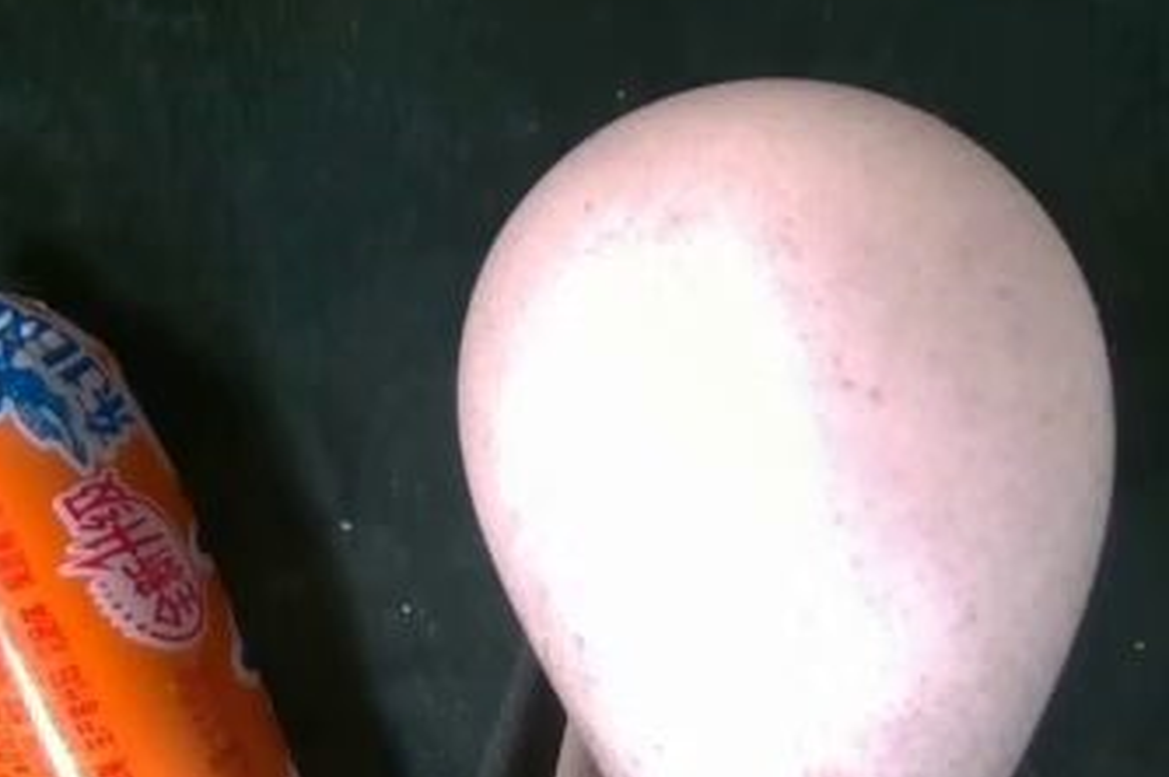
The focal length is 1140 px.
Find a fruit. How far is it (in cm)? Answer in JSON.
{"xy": [789, 575], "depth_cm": 7.2}
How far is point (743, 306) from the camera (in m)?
0.073
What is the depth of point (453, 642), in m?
0.127
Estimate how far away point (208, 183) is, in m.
0.104
